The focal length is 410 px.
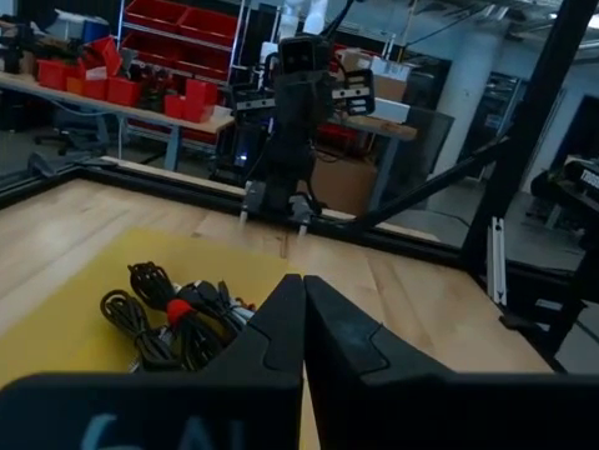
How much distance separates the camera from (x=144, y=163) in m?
3.767

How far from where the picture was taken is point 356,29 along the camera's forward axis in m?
4.870

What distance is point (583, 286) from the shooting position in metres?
0.783

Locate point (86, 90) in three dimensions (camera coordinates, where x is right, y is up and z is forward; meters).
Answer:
(-1.117, 0.705, 2.039)

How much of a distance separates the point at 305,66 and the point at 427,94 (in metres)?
5.152

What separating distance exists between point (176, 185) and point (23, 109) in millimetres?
4133

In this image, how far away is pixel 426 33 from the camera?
5037 mm

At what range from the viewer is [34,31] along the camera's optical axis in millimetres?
2332

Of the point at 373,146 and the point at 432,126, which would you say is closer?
the point at 373,146

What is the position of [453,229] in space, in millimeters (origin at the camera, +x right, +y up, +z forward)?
(1562, -46, 4241)

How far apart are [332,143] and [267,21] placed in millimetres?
2187

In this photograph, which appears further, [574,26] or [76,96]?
[76,96]

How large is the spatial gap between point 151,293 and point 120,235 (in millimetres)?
182

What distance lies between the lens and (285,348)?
0.067 meters

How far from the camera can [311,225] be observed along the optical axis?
2.424ft

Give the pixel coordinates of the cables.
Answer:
(177, 325)

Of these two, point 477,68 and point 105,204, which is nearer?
point 105,204

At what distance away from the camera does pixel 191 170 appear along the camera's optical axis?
3753 mm
